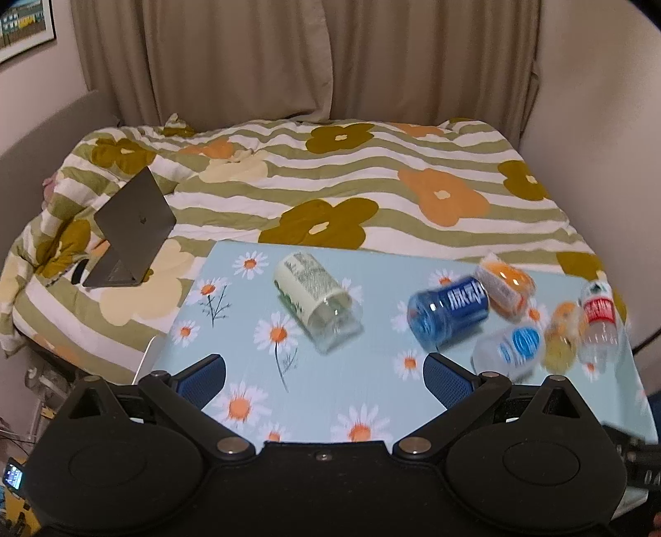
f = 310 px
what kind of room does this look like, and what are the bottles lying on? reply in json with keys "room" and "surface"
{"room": "bedroom", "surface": "light blue table with a daisy pattern"}
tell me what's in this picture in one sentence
a black robot gripper reaches toward several plastic bottles lying on a light blue daisy-patterned table, with a laptop on a bed with a striped floral cover behind it.
Estimate depth: the striped flower quilt located at (331, 182). (Unit: centimetres) Roughly is fine. Say it as you would aloud.
eighty-nine centimetres
Is the pale green label located at (316, 300) nearer than 50 centimetres to the camera or not? Answer yes or no.
yes
